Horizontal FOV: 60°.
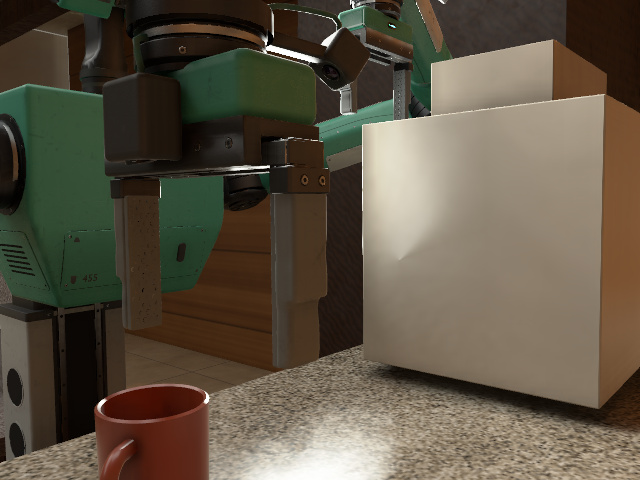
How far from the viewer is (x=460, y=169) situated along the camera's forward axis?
2.155ft

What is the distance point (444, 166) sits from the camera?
0.67 meters

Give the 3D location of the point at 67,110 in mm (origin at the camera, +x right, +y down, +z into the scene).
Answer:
(-337, -173, 744)

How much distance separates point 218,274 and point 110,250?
11.573 feet

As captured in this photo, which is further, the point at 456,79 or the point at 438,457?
the point at 456,79

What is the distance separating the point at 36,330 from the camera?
927mm

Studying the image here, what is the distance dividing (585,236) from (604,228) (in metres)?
0.02

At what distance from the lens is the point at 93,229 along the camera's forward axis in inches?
30.62

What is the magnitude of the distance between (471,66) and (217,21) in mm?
532

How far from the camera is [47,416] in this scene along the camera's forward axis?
94.7 cm

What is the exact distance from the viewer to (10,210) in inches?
29.49

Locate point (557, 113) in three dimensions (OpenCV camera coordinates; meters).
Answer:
(0.248, -0.132, 0.582)

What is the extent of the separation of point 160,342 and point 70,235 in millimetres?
4323

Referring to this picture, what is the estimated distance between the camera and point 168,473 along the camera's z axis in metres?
0.38

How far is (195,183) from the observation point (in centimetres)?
90.6

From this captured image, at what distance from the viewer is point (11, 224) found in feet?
2.50

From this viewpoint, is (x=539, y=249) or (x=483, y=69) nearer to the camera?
(x=539, y=249)

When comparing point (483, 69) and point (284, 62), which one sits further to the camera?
point (483, 69)

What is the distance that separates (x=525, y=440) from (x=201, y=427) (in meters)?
0.33

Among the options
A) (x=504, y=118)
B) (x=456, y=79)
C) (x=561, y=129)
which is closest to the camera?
(x=561, y=129)

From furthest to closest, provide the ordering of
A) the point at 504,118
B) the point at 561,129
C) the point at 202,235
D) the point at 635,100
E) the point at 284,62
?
the point at 635,100 > the point at 202,235 > the point at 504,118 > the point at 561,129 > the point at 284,62

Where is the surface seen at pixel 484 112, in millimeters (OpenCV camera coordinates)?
(187, -145, 634)

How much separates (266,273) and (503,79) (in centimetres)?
334.3
